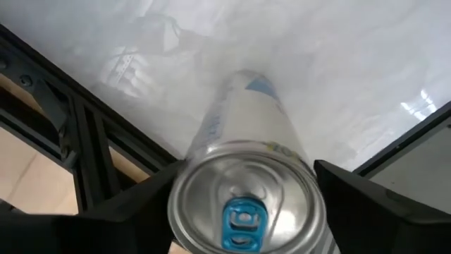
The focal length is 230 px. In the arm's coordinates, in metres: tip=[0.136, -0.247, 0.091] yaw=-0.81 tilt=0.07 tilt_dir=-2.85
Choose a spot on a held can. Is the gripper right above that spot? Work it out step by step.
Held can: at (242, 190)
Spot straight below the gripper: (248, 169)
Error right in the image ≈ -0.004 m
Error up in the image ≈ 0.009 m, ignoring height (the point only appears below the landing spot because of the viewpoint)
Image right, in the arm's axes = (cos(yaw), sin(yaw)) = (cos(-0.81), sin(-0.81)) = (0.689, -0.724)
Image up, in the arm's axes = (-sin(yaw), cos(yaw)) = (0.724, 0.689)
Move = error right * image right + error up * image up = -0.004 * (0.689, -0.724) + 0.009 * (0.724, 0.689) = (0.004, 0.009) m
Goal = tip + move = (0.136, -0.247) + (0.004, 0.009) = (0.140, -0.238) m
Length of the move = sqrt(0.004^2 + 0.009^2) = 0.010 m
Lined up (within 0.02 m)? 0.010 < 0.02, so yes
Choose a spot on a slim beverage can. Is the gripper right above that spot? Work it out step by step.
Slim beverage can: at (242, 176)
Spot straight below the gripper: (248, 169)
Error right in the image ≈ -0.003 m
Error up in the image ≈ 0.014 m, ignoring height (the point only appears below the landing spot because of the viewpoint)
Image right, in the arm's axes = (cos(yaw), sin(yaw)) = (cos(-0.81), sin(-0.81)) = (0.689, -0.724)
Image up, in the arm's axes = (-sin(yaw), cos(yaw)) = (0.724, 0.689)
Move = error right * image right + error up * image up = -0.003 * (0.689, -0.724) + 0.014 * (0.724, 0.689) = (0.008, 0.012) m
Goal = tip + move = (0.136, -0.247) + (0.008, 0.012) = (0.144, -0.235) m
Length of the move = sqrt(0.008^2 + 0.012^2) = 0.014 m
Lined up (within 0.02 m)? 0.014 < 0.02, so yes
